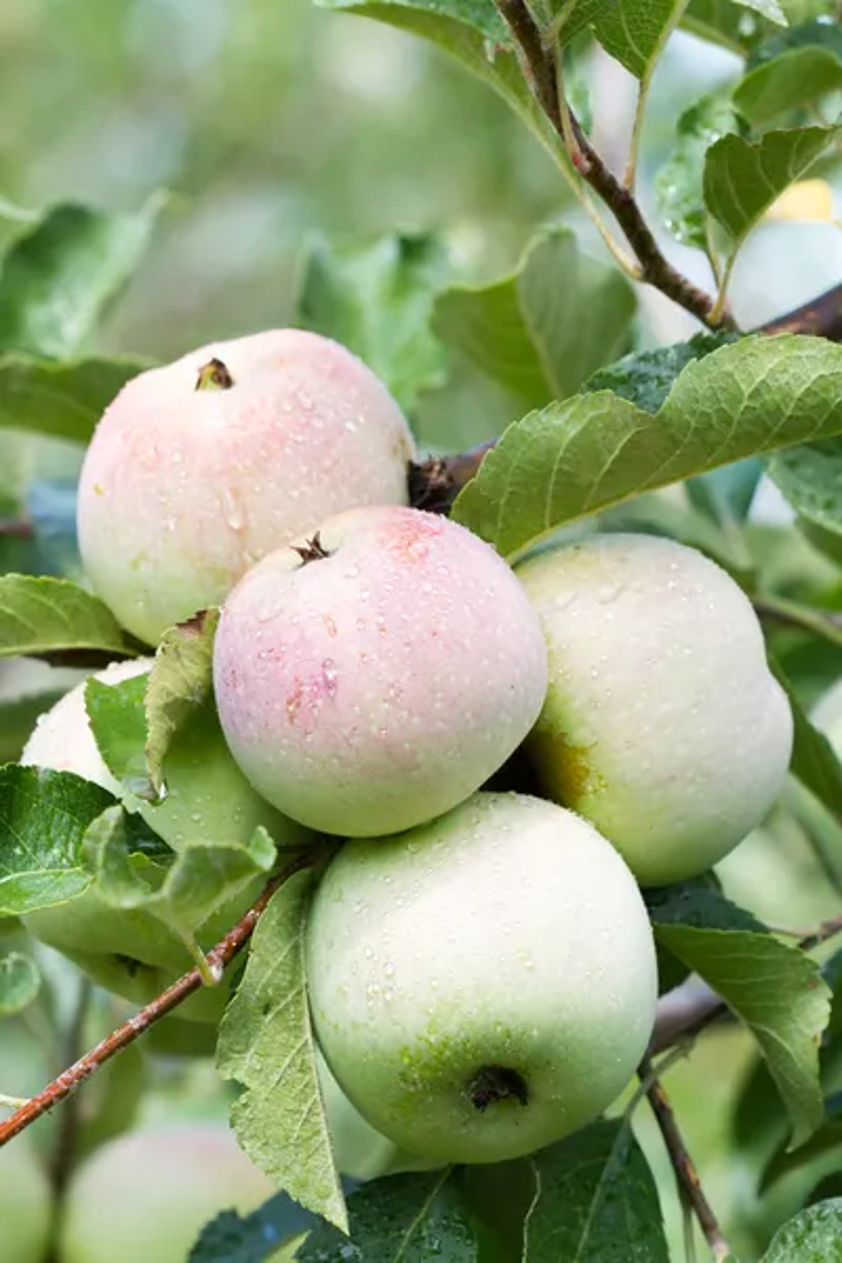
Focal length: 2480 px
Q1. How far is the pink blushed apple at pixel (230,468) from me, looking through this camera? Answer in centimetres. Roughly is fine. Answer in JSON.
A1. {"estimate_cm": 53}

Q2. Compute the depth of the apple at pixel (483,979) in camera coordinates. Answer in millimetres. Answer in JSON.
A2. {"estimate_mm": 474}

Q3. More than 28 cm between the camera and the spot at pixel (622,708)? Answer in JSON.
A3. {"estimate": true}

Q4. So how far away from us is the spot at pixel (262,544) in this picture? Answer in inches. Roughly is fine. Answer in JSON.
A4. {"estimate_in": 21}

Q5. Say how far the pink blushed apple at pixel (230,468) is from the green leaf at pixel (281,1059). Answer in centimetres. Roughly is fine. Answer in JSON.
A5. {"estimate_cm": 13}

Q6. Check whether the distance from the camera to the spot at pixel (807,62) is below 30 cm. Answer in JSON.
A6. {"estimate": false}

